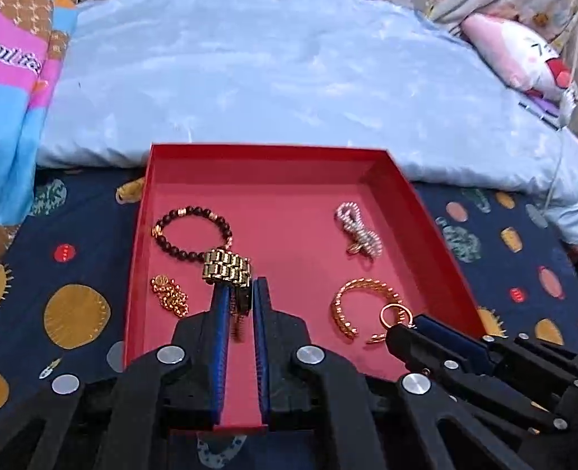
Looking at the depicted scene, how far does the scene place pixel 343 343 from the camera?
0.816ft

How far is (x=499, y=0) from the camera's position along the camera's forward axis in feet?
2.667

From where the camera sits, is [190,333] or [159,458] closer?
[159,458]

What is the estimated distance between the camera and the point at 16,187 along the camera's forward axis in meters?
0.256

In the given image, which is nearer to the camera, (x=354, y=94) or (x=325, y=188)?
(x=325, y=188)

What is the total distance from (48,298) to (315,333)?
208 mm

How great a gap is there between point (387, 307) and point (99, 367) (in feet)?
0.732

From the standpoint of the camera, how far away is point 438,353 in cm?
15.3

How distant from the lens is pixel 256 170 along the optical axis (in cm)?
33.0

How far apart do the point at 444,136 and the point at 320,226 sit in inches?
10.13

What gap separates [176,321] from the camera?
23.3 cm

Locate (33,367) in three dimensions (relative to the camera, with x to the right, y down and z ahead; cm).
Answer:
(-17.2, 10.0, 18.0)

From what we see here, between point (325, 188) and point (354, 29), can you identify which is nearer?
point (325, 188)

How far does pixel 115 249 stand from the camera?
0.262m

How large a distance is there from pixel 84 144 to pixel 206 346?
294 millimetres

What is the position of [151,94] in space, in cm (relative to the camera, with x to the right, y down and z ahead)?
(-15.9, -16.4, 35.7)

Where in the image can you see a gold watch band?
(226, 266)

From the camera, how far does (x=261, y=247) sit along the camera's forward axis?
29.4 centimetres
